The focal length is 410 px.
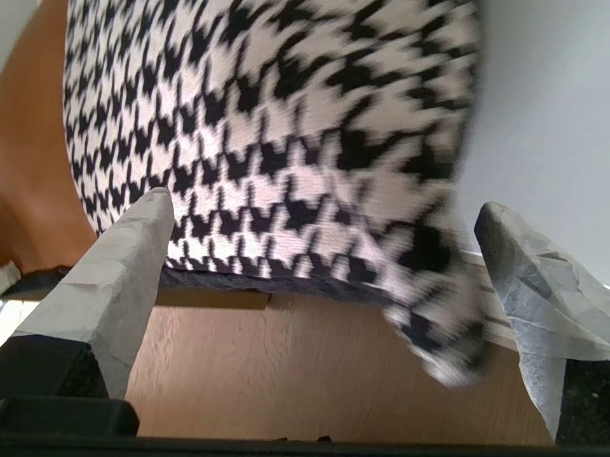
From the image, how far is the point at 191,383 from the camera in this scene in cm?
120.3

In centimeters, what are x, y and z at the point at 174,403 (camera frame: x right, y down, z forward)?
(-41.1, 54.7, 125.3)

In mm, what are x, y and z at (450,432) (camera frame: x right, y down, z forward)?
(242, 342, 691)

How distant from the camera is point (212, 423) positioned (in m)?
1.112

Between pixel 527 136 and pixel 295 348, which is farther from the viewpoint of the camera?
pixel 295 348

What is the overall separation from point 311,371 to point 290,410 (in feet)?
0.367

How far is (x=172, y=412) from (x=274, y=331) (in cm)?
53.4

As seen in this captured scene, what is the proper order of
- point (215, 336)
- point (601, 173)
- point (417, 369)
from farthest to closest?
1. point (215, 336)
2. point (417, 369)
3. point (601, 173)

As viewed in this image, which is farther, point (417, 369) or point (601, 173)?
point (417, 369)

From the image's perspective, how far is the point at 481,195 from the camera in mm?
641

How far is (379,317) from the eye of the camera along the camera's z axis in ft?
2.648

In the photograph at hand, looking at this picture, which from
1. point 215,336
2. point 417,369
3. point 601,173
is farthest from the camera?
point 215,336

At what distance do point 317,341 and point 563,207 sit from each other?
544mm

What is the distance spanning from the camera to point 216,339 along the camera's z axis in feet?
3.764

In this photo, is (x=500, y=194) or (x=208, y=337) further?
(x=208, y=337)

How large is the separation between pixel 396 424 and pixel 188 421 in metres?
0.703

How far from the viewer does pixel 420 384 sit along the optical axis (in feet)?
2.414

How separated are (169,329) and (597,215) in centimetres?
119.3

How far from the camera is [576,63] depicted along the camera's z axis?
1.925 feet

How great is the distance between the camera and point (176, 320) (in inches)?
51.36

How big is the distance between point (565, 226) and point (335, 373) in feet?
1.691

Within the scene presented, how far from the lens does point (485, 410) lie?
661mm

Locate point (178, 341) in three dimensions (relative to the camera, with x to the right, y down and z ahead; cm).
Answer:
(-40.7, 36.0, 128.1)
